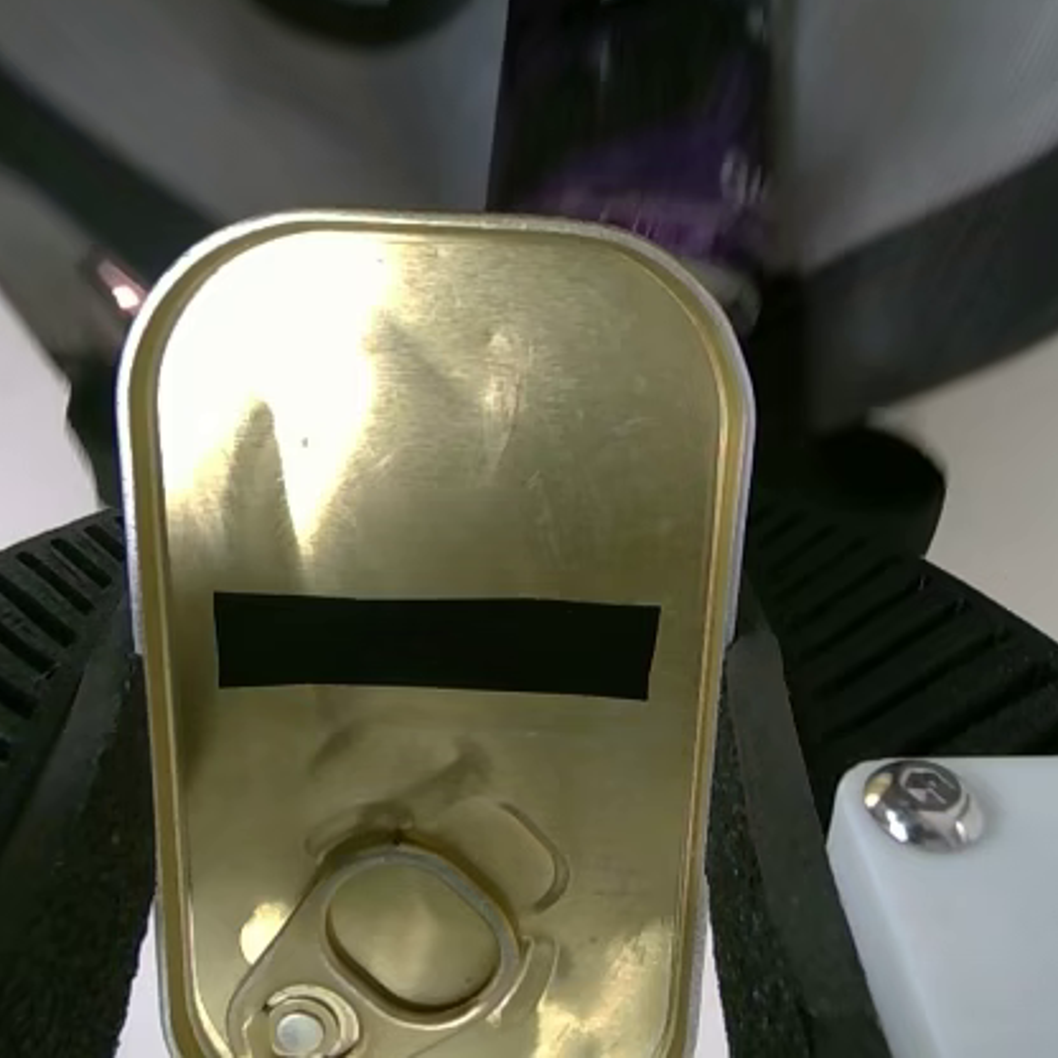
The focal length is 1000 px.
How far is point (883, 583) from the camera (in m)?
0.10
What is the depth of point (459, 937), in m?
0.10
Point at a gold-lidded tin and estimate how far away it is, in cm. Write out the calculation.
Position in the image: (436, 453)
Opposite edges: (138, 635), (726, 635)
Size in the image = 726 − 138 = 588 px
Real size ≈ 5.3 cm
Depth = focal length × real size / size in the image = 1000 × 5.3 / 588 = 9.0 cm
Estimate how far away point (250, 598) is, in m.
0.09
